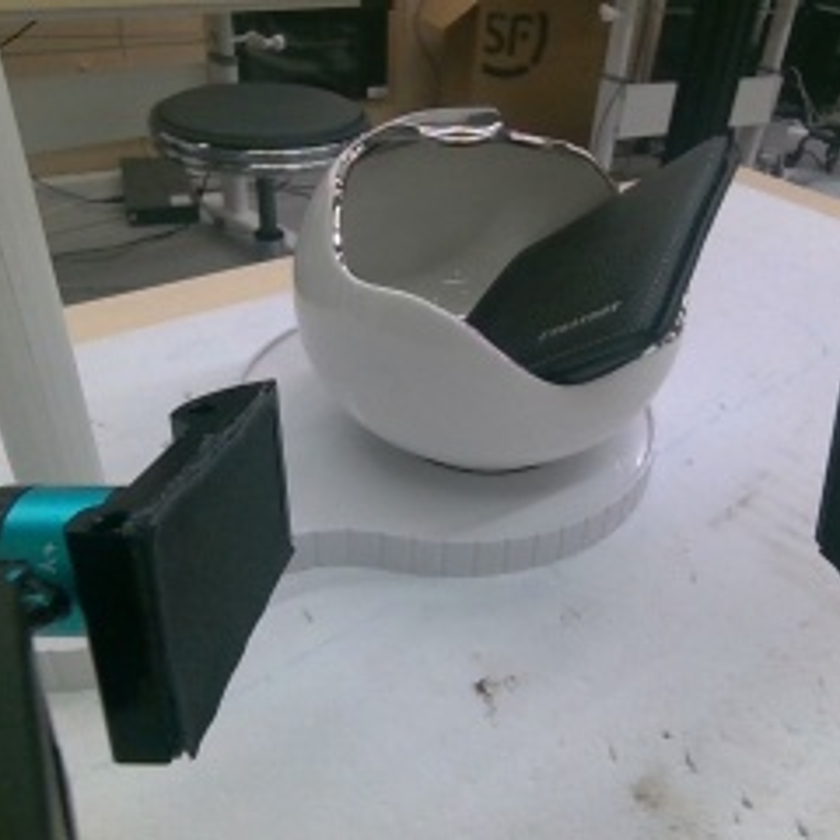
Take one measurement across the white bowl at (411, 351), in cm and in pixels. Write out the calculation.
True span ≈ 12.2 cm
Edge pixels: (398, 119), (538, 462)
Span in pixels = √((538 - 398)² + (462 - 119)²) = 370 px
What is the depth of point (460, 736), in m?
0.202
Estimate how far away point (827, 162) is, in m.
2.914
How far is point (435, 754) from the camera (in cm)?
19.8
